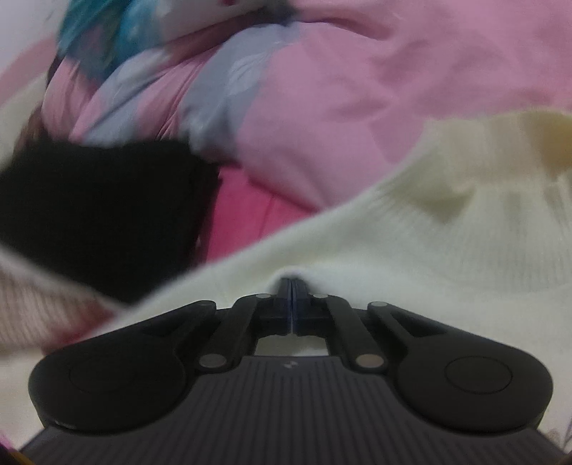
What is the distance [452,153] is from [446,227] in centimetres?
3.9

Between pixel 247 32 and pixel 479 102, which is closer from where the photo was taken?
pixel 479 102

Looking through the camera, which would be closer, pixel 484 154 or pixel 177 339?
pixel 177 339

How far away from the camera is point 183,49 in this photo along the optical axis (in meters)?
0.277

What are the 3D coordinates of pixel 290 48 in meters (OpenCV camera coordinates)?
(-0.002, -0.163, 0.199)

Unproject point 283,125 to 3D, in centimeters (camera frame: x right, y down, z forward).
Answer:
(-0.7, -7.5, 18.1)

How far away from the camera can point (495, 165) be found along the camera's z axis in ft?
0.357

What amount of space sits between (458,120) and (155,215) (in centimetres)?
22.2

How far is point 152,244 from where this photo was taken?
0.599ft

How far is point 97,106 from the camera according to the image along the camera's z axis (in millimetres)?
331

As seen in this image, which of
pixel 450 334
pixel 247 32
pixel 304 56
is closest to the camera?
pixel 450 334

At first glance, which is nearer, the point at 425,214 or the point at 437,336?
the point at 437,336

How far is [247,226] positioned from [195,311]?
0.136 m

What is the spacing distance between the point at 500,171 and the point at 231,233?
0.653 feet

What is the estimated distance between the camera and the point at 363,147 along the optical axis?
15.3 centimetres

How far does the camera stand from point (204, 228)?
229mm

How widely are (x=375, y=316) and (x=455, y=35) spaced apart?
17.7 centimetres

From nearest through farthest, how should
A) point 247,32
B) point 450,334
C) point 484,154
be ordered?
point 450,334 < point 484,154 < point 247,32

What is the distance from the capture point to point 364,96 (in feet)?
0.521

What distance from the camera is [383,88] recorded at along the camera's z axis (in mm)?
154

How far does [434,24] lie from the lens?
120 millimetres

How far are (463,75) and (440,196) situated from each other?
81 mm

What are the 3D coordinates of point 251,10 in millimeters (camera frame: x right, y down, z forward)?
(-48, -253, 226)
